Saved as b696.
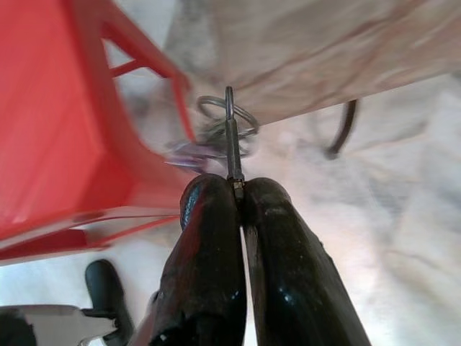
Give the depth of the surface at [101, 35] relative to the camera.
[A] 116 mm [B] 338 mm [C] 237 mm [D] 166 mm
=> [B] 338 mm
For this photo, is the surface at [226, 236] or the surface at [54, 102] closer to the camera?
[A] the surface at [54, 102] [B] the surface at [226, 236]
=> [B] the surface at [226, 236]
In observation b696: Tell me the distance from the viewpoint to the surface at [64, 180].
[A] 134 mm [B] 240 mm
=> [B] 240 mm
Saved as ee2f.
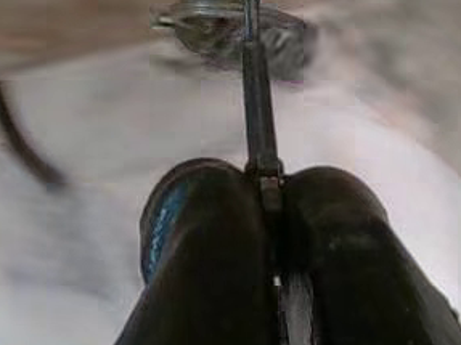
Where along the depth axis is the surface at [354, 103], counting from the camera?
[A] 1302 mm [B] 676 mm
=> [B] 676 mm
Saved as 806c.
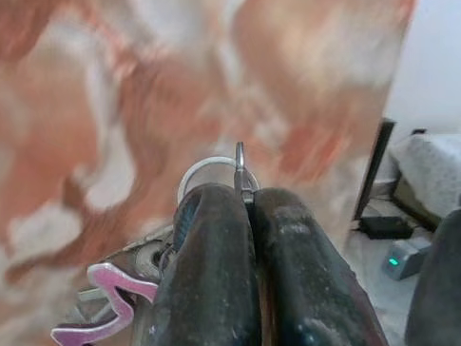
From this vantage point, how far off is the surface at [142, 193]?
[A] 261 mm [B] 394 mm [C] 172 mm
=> [C] 172 mm
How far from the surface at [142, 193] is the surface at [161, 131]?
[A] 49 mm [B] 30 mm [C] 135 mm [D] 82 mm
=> [B] 30 mm
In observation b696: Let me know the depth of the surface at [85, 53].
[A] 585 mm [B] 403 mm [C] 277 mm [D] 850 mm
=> [C] 277 mm
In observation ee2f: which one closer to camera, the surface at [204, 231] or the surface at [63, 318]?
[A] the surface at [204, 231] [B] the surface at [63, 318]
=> [A] the surface at [204, 231]
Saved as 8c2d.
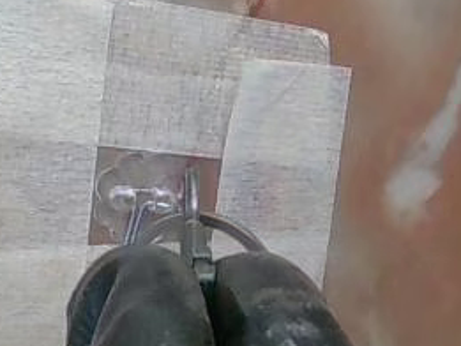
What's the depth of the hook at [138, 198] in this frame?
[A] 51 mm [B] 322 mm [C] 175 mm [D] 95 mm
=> [C] 175 mm
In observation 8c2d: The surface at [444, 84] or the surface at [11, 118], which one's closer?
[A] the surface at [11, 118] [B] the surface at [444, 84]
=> [A] the surface at [11, 118]
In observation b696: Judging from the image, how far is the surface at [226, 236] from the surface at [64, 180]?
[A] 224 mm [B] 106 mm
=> [A] 224 mm
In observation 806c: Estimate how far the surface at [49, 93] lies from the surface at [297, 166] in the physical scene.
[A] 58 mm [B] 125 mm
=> [B] 125 mm
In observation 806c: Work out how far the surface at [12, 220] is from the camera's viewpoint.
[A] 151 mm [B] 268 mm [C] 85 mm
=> [A] 151 mm
